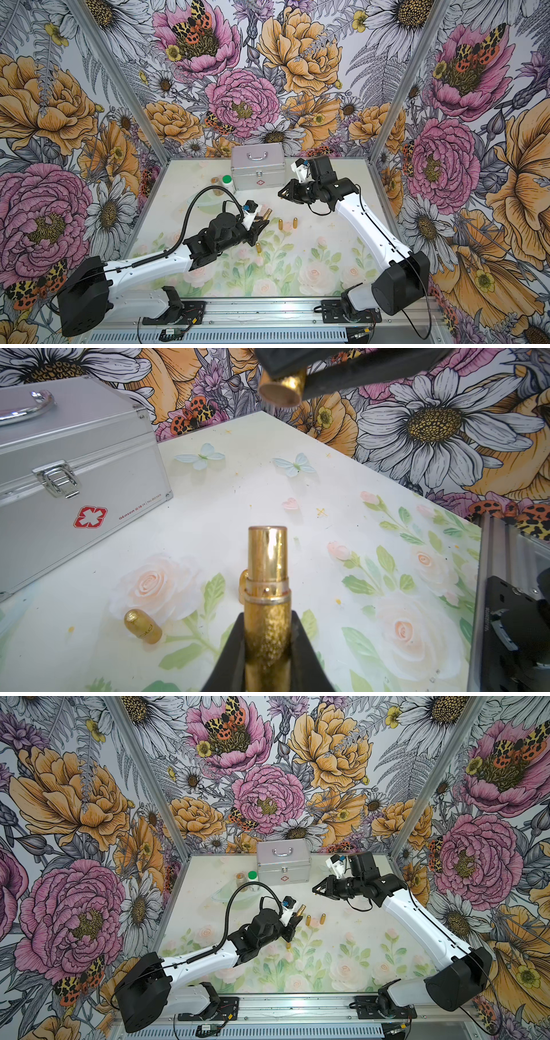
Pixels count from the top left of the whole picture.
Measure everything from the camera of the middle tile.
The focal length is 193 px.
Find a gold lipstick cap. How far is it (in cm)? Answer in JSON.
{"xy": [280, 387], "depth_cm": 8.1}
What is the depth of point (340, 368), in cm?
9.0
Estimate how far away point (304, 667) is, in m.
0.063
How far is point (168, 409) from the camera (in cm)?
52.4
